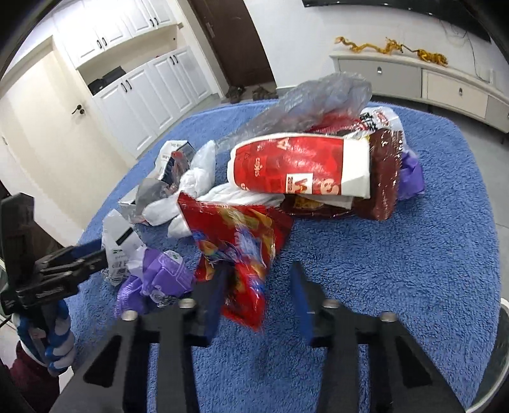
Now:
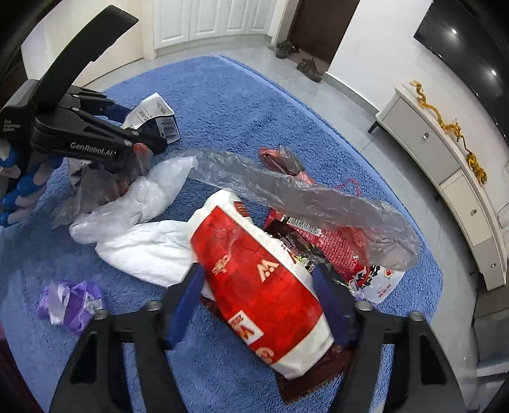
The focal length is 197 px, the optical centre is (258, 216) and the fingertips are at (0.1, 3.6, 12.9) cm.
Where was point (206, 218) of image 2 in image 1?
[235, 158]
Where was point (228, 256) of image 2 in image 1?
[258, 157]
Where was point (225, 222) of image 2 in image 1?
[246, 148]
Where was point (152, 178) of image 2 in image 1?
[193, 166]
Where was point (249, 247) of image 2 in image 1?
[266, 144]
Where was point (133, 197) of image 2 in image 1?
[185, 184]
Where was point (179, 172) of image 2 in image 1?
[209, 150]
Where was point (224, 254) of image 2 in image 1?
[255, 159]
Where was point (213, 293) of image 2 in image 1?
[265, 188]
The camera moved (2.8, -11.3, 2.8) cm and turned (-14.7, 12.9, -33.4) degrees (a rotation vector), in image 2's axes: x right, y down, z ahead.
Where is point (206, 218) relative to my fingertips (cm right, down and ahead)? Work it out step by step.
In image 1: (235, 158)
Lens distortion: small
With the camera's turn undone = (235, 158) rotated by (14.7, -12.9, 33.4) degrees = (243, 79)
Disparity in y = 79 - 218 = -139 px
Pixels from centre = 79 - 216 = -137 px
Depth = (focal length * move down - pixels from centre * move ahead) / disparity = (197 * (-11.3) - (-137) * 2.8) / (-139) = (-2226.1 - (-383.6)) / (-139) = -1842.5 / (-139) = 13.3 cm
Right of the camera = (x - centre x) * depth / focal length = (206 - 258) * 13.3 / 197 = -3.5 cm
Down from the camera = (y - centre y) * depth / focal length = (218 - 216) * 13.3 / 197 = 0.1 cm
Offset = (right, down, depth) - fingertips = (-3.5, 0.1, 13.3) - (0.1, 3.6, 12.9) = (-3.6, -3.5, 0.4) cm
Would the fingertips close on that exact spot? no
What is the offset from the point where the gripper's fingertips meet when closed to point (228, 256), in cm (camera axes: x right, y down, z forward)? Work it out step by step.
In image 1: (258, 157)
Lens distortion: small
With the camera's turn undone = (258, 157) rotated by (14.7, -12.9, 33.4) degrees = (265, 96)
Disparity in y = 96 - 256 = -160 px
Pixels from centre = 96 - 216 = -120 px
Depth = (focal length * move down - pixels from centre * move ahead) / disparity = (197 * (-11.3) - (-120) * 2.8) / (-160) = (-2226.1 - (-336)) / (-160) = -1890.1 / (-160) = 11.8 cm
Right of the camera = (x - centre x) * depth / focal length = (228 - 258) * 11.8 / 197 = -1.8 cm
Down from the camera = (y - centre y) * depth / focal length = (256 - 216) * 11.8 / 197 = 2.4 cm
Offset = (right, down, depth) - fingertips = (-1.8, 2.4, 11.8) - (0.1, 3.6, 12.9) = (-1.9, -1.2, -1.1) cm
Would the fingertips close on that exact spot? maybe
